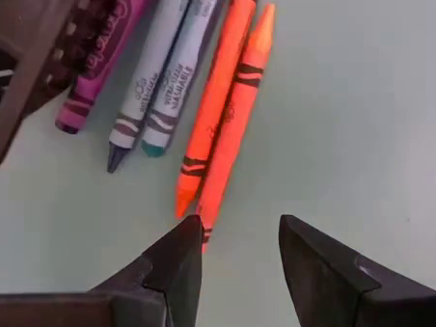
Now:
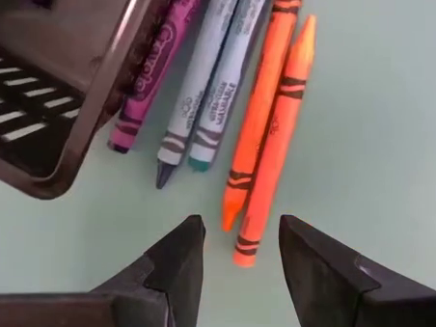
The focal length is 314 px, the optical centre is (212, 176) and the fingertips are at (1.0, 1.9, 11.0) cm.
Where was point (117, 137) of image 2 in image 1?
[65, 116]
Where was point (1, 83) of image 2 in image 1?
out of view
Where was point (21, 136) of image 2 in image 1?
out of view
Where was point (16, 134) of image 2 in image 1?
out of view
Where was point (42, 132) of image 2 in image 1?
out of view
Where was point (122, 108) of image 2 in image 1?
[72, 86]
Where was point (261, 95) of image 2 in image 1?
[218, 82]
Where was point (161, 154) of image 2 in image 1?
[113, 137]
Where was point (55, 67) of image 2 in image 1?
out of view
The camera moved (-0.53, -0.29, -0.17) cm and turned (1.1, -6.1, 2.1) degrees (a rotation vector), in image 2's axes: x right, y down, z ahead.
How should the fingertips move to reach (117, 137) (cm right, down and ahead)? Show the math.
Same point in image 1: (65, 116)
Lens distortion: small, but there's too little parallax to triangulate reliably
Depth by eye: about 11.4 cm
Right of the camera = (x - centre x) * depth / focal length = (117 - 212) * 11.4 / 314 = -3.4 cm
Down from the camera = (y - centre y) * depth / focal length = (137 - 176) * 11.4 / 314 = -1.4 cm
From the fingertips = (right, down, depth) - fingertips = (-3.4, -1.4, 11.4) - (1.0, 1.9, 11.0) = (-4.4, -3.3, 0.4) cm
Between the fingers? no
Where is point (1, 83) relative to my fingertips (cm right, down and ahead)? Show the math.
Same point in image 1: out of view, so can't triangulate
Depth by eye: about 10.5 cm
Right of the camera: about -7.2 cm
Down from the camera: about -3.2 cm
From the fingertips = (right, down, depth) - fingertips = (-7.2, -3.2, 10.5) - (1.0, 1.9, 11.0) = (-8.2, -5.1, -0.5) cm
Between the fingers? no
